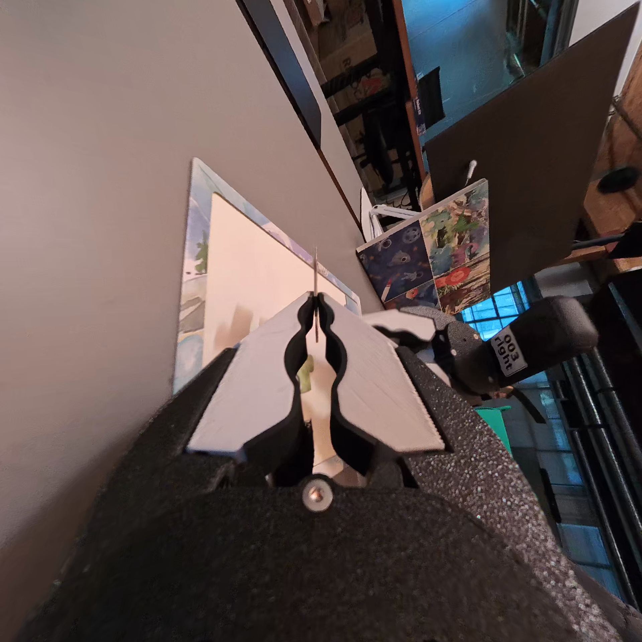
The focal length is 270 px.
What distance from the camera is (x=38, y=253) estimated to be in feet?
0.304

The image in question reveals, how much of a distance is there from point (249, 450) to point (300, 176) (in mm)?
316

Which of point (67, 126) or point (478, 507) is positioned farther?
point (67, 126)

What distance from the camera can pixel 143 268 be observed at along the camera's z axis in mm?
125

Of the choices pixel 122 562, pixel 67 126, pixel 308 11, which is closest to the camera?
pixel 122 562

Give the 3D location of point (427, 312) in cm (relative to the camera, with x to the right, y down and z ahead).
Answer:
(10.2, -0.8, 25.9)

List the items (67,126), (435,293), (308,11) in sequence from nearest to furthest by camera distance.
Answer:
1. (67,126)
2. (435,293)
3. (308,11)

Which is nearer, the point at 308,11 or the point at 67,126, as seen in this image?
the point at 67,126

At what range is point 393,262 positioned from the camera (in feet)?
1.594

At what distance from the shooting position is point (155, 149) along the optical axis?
14.3 cm

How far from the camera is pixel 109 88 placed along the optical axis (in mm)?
126

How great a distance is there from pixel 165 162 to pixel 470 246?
501mm

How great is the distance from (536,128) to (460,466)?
1.822ft

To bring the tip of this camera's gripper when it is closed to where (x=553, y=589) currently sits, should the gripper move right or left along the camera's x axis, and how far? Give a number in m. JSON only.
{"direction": "right", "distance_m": 0.037}

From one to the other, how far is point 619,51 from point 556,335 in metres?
0.467

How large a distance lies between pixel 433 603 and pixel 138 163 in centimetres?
18.4

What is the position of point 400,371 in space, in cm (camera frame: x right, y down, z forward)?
(2.5, 1.6, 8.5)

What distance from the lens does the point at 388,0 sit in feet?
3.754

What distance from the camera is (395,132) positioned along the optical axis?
1920 millimetres

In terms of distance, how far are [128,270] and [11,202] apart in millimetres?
38

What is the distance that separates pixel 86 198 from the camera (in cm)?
10.9

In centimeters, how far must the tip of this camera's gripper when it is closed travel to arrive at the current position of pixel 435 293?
48.6

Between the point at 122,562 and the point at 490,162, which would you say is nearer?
the point at 122,562

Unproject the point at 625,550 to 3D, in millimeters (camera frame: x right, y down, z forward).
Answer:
(4691, 3538, 4146)

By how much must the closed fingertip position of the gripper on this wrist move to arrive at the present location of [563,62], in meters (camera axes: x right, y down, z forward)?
(0.319, -0.325, 0.201)

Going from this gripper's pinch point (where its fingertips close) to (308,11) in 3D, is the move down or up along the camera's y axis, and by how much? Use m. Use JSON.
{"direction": "up", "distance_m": 3.168}

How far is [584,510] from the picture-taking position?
4716 millimetres
